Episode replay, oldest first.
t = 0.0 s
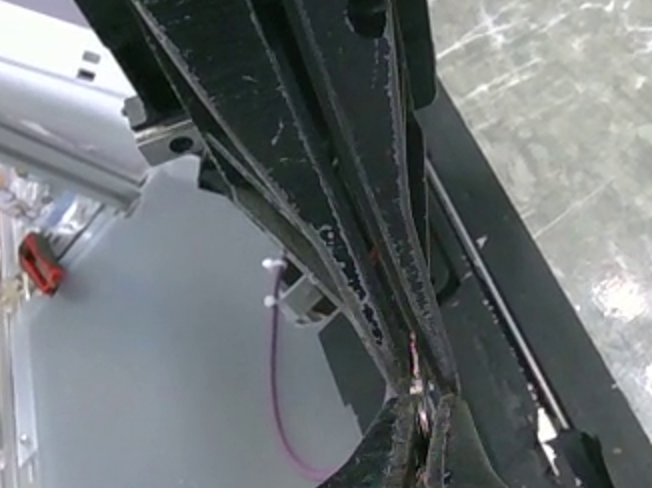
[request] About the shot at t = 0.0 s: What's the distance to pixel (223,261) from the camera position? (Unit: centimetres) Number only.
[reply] 68.7
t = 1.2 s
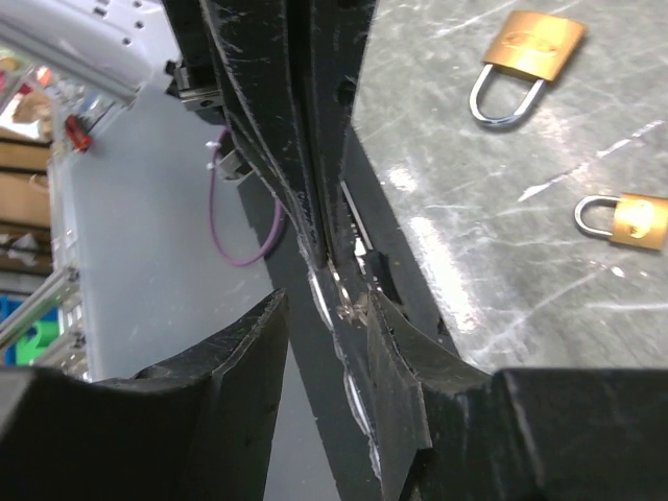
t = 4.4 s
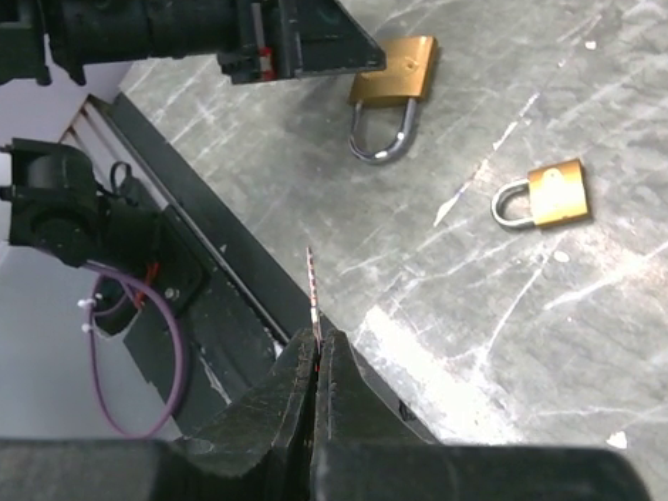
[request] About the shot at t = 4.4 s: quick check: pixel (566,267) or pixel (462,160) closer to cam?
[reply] pixel (566,267)
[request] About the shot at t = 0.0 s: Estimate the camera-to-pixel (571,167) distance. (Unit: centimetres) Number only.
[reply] 46.1
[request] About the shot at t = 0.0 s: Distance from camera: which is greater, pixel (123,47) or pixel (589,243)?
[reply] pixel (589,243)
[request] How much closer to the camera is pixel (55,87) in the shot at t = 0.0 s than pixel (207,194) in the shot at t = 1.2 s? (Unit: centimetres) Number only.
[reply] 10.0
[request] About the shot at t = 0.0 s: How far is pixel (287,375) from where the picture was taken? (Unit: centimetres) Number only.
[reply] 57.7
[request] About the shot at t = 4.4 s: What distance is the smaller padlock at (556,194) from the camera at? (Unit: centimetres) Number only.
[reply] 33.3
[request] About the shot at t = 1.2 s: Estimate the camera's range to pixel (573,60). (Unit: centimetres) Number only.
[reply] 33.9
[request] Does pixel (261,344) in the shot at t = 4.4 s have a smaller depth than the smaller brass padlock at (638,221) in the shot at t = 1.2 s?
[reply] no
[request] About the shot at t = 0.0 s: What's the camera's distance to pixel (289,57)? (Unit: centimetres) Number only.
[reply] 15.3
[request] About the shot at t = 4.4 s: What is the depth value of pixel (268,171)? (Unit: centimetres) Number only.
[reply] 50.5
